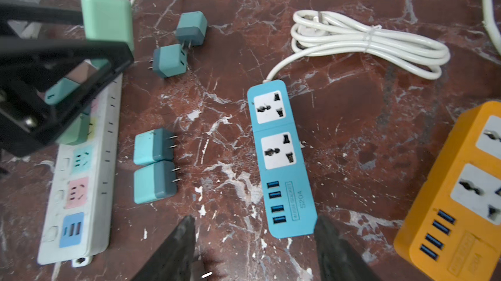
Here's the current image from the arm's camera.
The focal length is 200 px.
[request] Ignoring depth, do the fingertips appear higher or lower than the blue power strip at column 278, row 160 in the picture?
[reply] lower
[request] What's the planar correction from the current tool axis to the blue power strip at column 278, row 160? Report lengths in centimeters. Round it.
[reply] right: 3 cm / down: 5 cm
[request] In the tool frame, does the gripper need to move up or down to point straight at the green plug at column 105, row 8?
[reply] up
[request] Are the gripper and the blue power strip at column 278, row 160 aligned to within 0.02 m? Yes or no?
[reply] no
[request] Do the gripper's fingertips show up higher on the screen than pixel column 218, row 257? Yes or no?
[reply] yes
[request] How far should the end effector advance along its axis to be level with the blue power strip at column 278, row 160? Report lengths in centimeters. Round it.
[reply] 11 cm
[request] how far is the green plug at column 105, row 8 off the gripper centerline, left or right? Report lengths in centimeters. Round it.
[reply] left: 9 cm
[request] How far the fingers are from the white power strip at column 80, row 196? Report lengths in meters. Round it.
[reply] 0.29 m
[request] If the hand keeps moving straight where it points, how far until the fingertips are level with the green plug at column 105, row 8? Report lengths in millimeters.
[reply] 73 mm
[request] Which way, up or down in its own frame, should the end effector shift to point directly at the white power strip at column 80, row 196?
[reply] down
